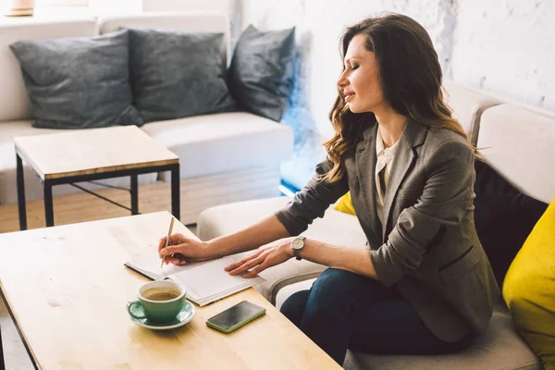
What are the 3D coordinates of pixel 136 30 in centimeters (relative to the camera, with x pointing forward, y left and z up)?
(366, 70, 77)

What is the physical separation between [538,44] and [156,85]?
1.90 metres

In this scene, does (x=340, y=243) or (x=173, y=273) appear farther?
(x=340, y=243)

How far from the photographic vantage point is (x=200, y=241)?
5.92 feet

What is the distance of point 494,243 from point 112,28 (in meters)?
2.44

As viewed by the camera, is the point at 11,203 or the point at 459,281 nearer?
the point at 459,281

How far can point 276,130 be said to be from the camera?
140 inches

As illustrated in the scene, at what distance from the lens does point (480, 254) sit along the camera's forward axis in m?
1.71

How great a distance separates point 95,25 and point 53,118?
588 millimetres

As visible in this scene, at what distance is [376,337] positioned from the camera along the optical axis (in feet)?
5.50

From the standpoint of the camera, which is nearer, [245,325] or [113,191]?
[245,325]

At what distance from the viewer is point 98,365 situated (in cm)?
136

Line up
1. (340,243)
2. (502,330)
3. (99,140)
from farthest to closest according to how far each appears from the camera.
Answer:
(99,140)
(340,243)
(502,330)

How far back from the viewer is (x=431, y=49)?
168 centimetres

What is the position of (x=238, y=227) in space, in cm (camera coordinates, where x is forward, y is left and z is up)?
(243, 13, -14)

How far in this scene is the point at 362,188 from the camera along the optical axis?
72.2 inches

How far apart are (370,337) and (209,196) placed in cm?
186

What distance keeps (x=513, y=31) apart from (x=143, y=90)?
1.86m

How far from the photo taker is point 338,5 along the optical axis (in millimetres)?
3408

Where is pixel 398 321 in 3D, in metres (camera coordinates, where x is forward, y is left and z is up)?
(1.68, -0.27, -0.31)

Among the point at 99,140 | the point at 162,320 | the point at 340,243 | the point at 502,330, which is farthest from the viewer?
the point at 99,140

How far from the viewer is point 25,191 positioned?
304 centimetres

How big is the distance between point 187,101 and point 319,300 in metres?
2.20
